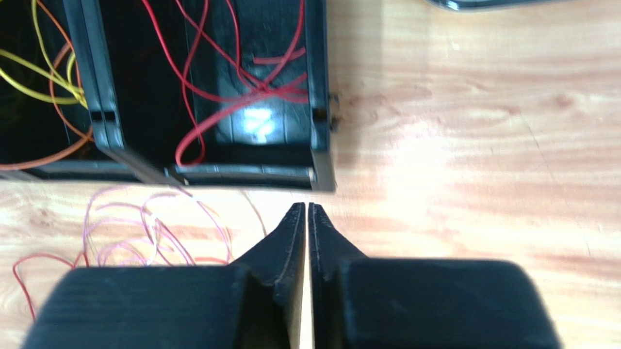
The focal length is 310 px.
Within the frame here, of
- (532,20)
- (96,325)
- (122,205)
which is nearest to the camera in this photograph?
(96,325)

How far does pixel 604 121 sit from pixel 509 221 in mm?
84

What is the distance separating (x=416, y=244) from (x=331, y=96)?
12.9 cm

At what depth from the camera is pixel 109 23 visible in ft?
0.507

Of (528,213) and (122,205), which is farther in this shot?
(122,205)

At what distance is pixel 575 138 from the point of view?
20.1cm

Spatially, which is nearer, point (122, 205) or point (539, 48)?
point (539, 48)

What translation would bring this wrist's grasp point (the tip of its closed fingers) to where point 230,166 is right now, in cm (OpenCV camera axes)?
(-4.8, -2.1, 5.0)

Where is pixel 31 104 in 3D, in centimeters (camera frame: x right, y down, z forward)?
(-21.0, -5.2, 23.6)

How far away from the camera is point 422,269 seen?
0.033m

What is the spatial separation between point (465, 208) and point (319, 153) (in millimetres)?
133

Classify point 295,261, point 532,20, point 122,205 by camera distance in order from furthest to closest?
point 122,205 → point 532,20 → point 295,261

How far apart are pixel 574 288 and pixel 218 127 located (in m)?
0.290

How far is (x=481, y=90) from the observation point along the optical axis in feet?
0.664

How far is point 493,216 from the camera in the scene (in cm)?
22.3

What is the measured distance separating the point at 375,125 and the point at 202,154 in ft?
0.420

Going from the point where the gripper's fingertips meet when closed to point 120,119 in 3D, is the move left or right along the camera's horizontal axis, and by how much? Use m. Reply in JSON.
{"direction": "left", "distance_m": 0.098}

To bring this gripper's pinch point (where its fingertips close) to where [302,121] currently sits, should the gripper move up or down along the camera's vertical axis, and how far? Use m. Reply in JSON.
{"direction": "up", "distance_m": 0.054}

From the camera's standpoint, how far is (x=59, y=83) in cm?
23.3

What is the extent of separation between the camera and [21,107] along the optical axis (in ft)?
0.752

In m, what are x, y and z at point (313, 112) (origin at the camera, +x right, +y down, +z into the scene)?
(0.003, -0.028, 0.145)

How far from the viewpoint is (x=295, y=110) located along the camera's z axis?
224mm

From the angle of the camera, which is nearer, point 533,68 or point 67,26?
point 533,68

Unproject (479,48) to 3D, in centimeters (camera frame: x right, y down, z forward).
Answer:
(10.9, -7.9, 19.6)

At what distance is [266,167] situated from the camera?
19.6cm

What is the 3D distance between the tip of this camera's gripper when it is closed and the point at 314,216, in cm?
3.1

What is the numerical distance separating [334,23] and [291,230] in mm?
157
